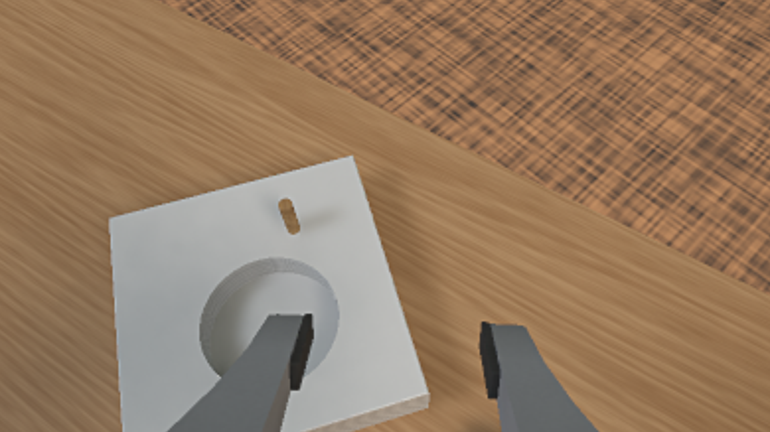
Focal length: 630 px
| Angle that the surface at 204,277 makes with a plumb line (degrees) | 90 |
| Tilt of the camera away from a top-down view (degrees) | 30 |
